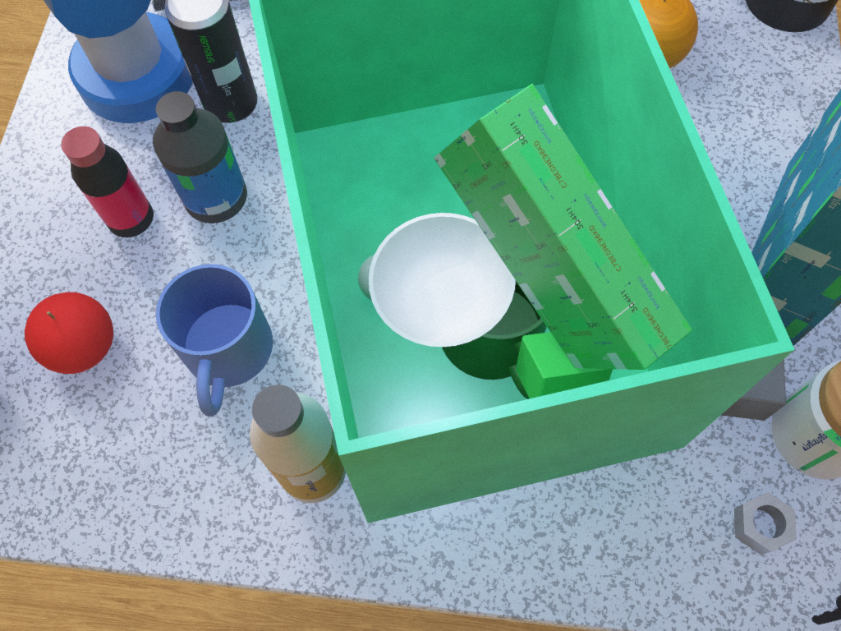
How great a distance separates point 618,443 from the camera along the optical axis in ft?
1.914

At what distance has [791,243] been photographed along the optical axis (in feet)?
1.860

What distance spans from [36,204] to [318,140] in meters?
0.266

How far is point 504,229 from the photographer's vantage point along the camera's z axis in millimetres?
515

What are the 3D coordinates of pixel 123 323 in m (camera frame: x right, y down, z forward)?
(-0.257, 0.007, 0.711)

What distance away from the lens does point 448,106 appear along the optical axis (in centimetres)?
79.4

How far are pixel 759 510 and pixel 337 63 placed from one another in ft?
1.657

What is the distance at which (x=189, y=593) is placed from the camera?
51.44 inches

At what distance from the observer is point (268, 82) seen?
538 millimetres

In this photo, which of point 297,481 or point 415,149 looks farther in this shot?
point 415,149

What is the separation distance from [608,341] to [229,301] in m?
0.351

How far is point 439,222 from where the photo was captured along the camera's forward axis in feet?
1.996

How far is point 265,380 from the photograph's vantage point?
68.8cm

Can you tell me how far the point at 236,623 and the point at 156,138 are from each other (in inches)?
34.82

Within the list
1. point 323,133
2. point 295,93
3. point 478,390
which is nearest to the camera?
point 478,390

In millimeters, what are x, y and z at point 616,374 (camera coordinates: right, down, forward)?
(163, 49, 684)

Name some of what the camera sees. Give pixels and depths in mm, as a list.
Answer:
- mug (212, 323): 705 mm
- box (562, 237): 461 mm

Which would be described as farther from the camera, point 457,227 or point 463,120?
point 463,120
